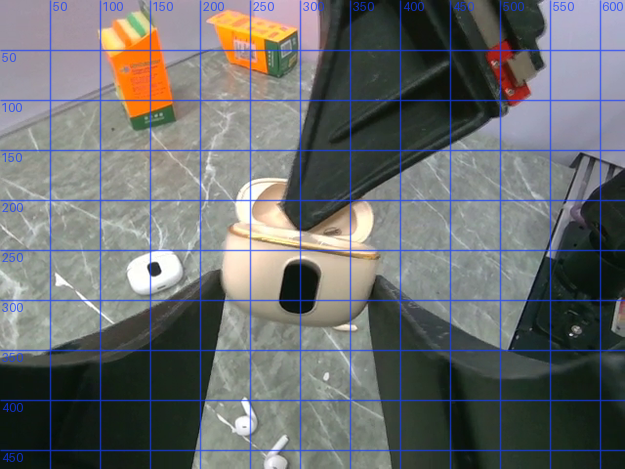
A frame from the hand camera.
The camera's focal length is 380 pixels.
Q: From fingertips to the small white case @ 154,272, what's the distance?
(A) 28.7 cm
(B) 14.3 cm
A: A
